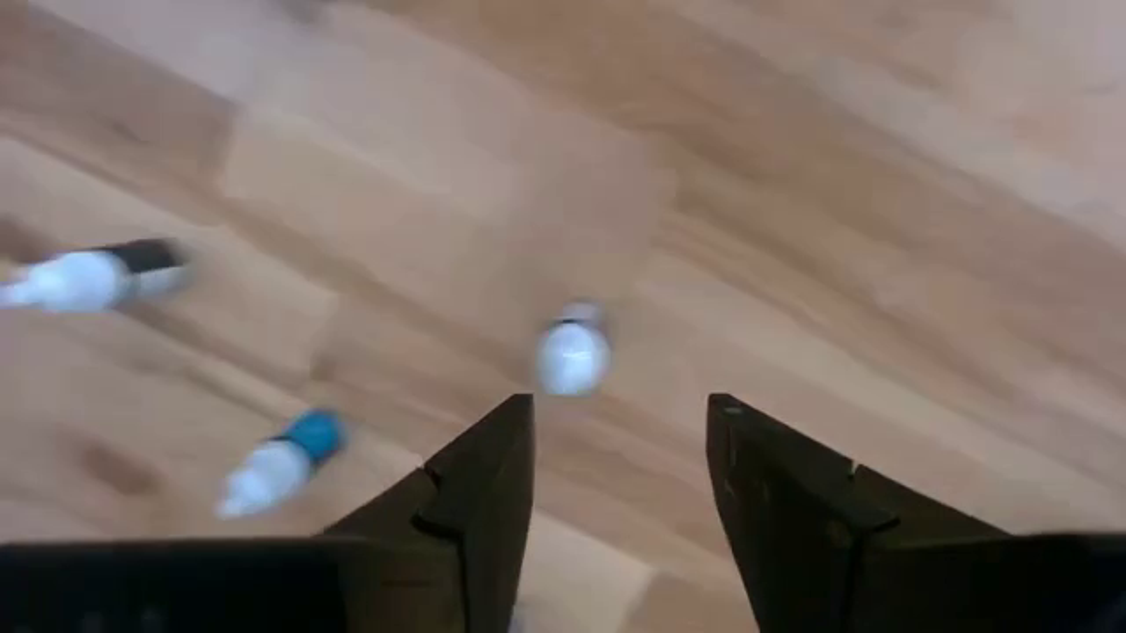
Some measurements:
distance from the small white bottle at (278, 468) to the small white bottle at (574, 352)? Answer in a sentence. A straight line from the small white bottle at (278, 468) to the small white bottle at (574, 352) would be 0.10 metres long.
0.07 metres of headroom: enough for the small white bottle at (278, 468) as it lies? Yes.
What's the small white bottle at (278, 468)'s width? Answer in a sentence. The physical width of the small white bottle at (278, 468) comes out to 0.02 metres.
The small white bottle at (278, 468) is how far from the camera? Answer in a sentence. The range from the camera to the small white bottle at (278, 468) is 0.17 metres.
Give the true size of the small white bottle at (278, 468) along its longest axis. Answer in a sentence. The real-world length of the small white bottle at (278, 468) comes to approximately 0.05 metres.
